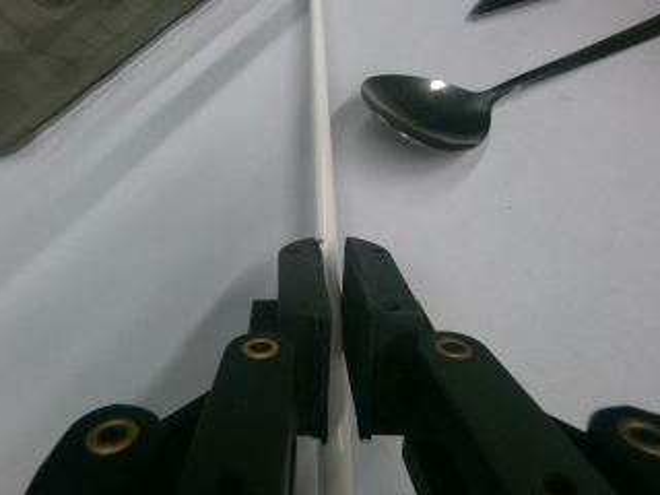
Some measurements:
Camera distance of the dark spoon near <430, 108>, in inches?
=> ~5.6 in
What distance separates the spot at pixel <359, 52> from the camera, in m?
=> ~0.161 m
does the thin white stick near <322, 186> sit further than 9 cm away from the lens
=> Yes
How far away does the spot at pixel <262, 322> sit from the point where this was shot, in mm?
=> ~83 mm
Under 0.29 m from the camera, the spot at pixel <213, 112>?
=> Yes
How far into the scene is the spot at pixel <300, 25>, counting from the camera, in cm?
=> ~16.3 cm
